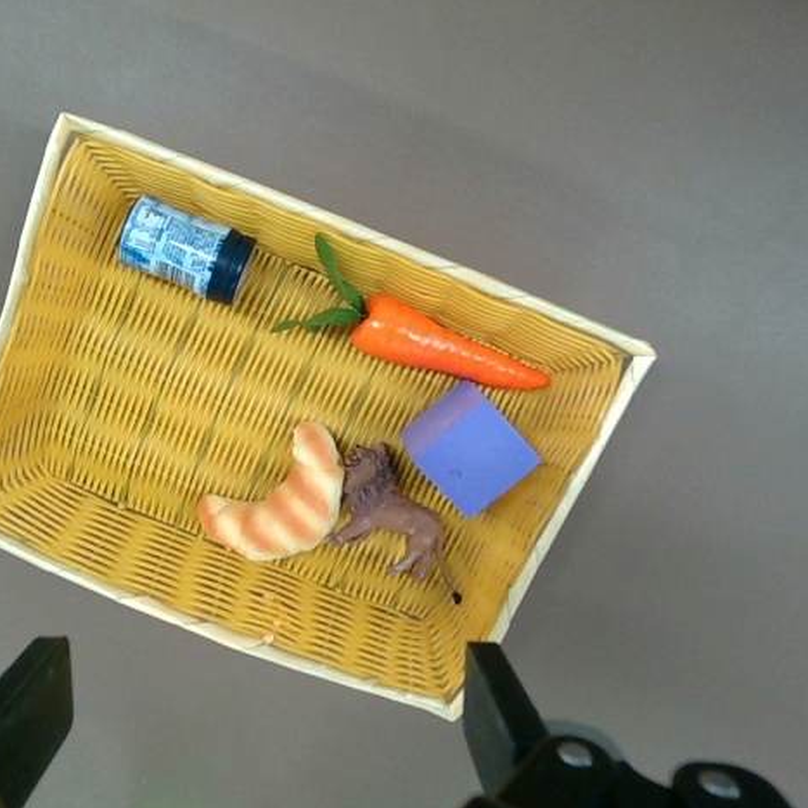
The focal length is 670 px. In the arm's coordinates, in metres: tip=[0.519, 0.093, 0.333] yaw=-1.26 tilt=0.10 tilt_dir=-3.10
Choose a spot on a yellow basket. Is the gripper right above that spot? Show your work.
Yellow basket: at (135, 397)
Where the gripper would land: (312, 396)
Offset right in the image: about -0.130 m
Offset up in the image: about 0.001 m
Image right, in the arm's axes = (cos(yaw), sin(yaw)) = (cos(-1.26), sin(-1.26)) = (0.306, -0.952)
Image up, in the arm's axes = (-sin(yaw), cos(yaw)) = (0.952, 0.306)
Move = offset right * image right + offset up * image up = -0.130 * (0.306, -0.952) + 0.001 * (0.952, 0.306) = (-0.039, 0.124) m
Goal = tip + move = (0.519, 0.093) + (-0.039, 0.124) = (0.480, 0.217) m
Distance to move = sqrt((-0.039)^2 + 0.124^2) = 0.130 m
Lined up (within 0.02 m)? 0.130 >= 0.02, so no
